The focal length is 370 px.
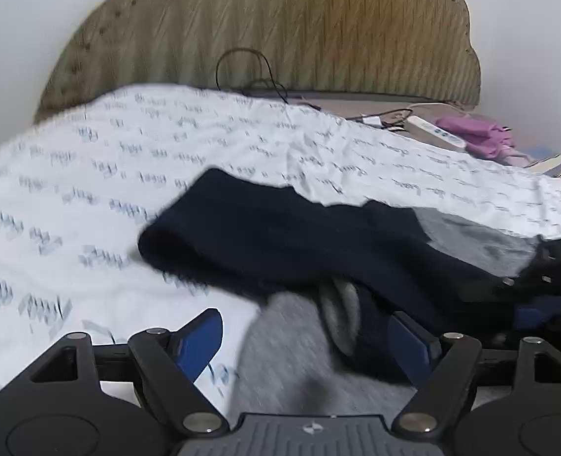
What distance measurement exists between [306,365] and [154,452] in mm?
145

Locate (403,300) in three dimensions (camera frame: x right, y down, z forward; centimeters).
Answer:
(7.8, 4.7, 22.2)

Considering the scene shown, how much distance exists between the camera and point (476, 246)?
13.12 inches

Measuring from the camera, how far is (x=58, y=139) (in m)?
0.387

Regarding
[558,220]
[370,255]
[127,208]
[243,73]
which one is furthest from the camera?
[243,73]

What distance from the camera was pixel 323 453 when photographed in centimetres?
5.2

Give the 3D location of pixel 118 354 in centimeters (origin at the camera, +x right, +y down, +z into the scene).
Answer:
(-4.6, 3.5, 9.1)

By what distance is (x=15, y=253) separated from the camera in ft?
0.704

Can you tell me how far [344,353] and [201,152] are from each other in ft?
1.017

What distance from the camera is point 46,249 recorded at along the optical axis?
22.7 centimetres

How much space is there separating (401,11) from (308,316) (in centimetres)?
132.3

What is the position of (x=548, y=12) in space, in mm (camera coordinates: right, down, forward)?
(1507, -1262, 1407)

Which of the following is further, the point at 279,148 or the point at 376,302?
the point at 279,148

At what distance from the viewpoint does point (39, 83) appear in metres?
0.623

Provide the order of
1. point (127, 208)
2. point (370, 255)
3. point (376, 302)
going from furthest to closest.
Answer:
1. point (127, 208)
2. point (370, 255)
3. point (376, 302)

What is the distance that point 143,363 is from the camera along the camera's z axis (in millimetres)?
81

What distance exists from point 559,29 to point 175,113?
7.032ft

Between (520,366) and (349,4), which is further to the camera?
(349,4)

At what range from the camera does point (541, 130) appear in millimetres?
1650

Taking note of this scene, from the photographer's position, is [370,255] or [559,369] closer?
[559,369]

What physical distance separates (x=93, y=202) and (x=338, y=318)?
227mm

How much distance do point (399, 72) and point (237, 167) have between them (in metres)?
1.171

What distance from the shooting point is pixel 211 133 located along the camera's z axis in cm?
48.8
